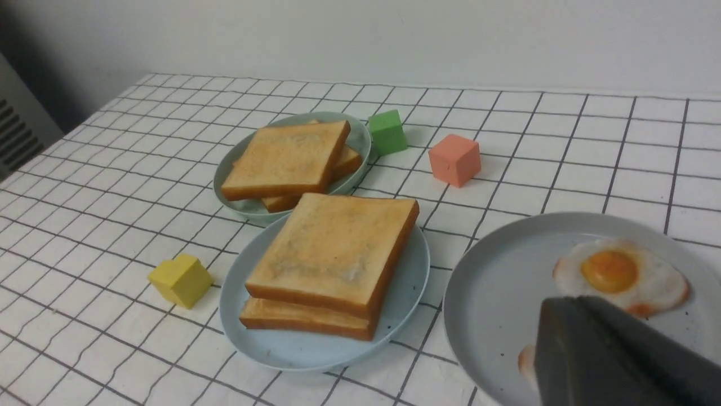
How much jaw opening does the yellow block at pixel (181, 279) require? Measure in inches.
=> About 1.9 inches
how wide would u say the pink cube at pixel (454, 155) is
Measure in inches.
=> About 2.1 inches
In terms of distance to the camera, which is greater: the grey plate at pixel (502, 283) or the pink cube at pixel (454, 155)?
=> The pink cube
